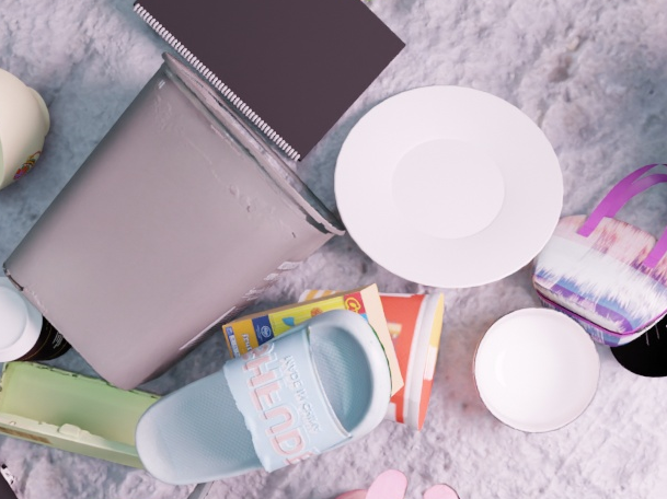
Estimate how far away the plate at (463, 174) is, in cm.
92.2
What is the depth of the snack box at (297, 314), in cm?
83.3
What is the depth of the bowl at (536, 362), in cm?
92.0
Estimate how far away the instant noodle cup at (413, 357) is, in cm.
90.1
